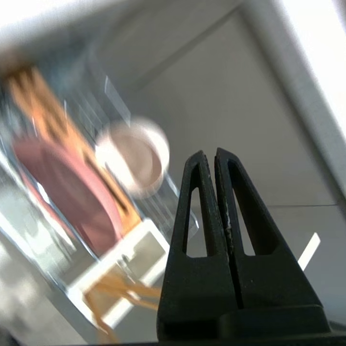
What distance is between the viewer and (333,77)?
406 millimetres

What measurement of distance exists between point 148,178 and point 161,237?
0.106 meters

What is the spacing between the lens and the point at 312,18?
403 millimetres

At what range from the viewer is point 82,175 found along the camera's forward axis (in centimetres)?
50.8

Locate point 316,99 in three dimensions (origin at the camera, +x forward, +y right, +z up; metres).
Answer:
(0.392, 0.183, 0.094)

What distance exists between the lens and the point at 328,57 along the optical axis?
1.338ft

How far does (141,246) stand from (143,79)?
0.322 metres

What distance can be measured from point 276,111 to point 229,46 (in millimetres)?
117

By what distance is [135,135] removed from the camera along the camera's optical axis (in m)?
0.536

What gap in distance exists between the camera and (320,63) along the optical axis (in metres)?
0.395

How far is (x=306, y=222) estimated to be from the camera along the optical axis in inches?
21.47

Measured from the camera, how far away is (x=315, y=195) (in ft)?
1.636

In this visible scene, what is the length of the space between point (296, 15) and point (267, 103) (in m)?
0.123

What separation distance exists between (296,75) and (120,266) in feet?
1.276

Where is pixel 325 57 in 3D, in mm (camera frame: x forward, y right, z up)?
(403, 201, 152)

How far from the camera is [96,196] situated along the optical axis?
50.8 cm

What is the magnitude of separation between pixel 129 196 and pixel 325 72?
1.165 feet

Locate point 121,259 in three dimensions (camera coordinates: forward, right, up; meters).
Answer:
(0.517, -0.084, -0.142)
